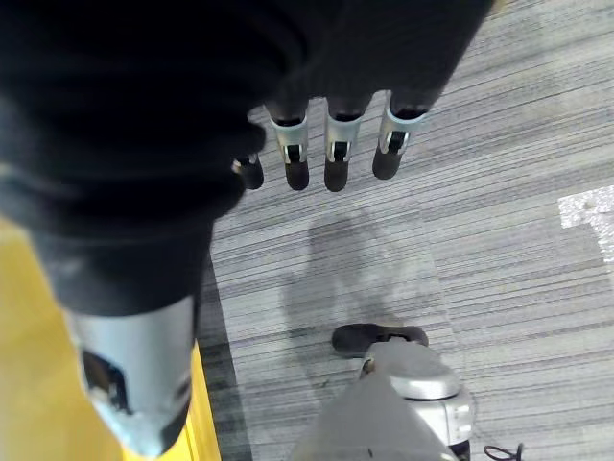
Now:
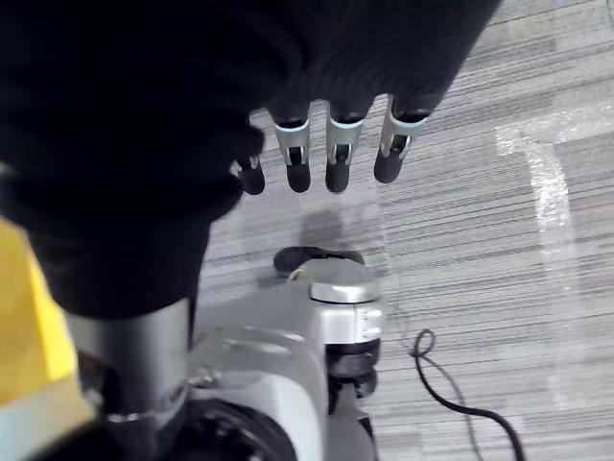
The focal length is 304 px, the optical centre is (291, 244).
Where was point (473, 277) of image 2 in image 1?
[548, 354]
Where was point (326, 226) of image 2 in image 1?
[383, 300]
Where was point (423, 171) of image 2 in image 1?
[483, 244]
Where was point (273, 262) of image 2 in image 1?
[331, 341]
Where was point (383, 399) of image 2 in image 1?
out of view
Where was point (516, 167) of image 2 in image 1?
[584, 239]
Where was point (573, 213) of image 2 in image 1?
out of view
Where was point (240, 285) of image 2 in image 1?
[297, 361]
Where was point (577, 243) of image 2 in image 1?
out of view
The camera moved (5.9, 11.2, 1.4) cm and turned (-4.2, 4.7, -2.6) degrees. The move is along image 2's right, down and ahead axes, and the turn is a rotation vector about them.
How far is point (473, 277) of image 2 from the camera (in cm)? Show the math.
Same point in image 1: (548, 354)
Lens distortion: small
Without the rotation = (548, 354) rotated by (4.2, -4.7, 2.6) degrees = (498, 334)
Shift in y = 334 − 277 = 57 px
Pixels from centre = 334 − 244 = 90 px
Depth = (focal length × move down − pixels from centre × move ahead) / shift = (304 × 11.2 − 90 × 1.4) / 57 = (3404.8 − 126) / 57 = 3278.8 / 57 = 57.5 cm
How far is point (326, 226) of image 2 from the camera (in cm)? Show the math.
Same point in image 1: (383, 300)
Lens distortion: small
Without the rotation = (383, 300) rotated by (4.2, -4.7, 2.6) degrees = (353, 280)
Shift in y = 280 − 226 = 54 px
Pixels from centre = 280 − 244 = 36 px
Depth = (focal length × move down − pixels from centre × move ahead) / shift = (304 × 11.2 − 36 × 1.4) / 54 = (3404.8 − 50.4) / 54 = 3354.4 / 54 = 62.1 cm
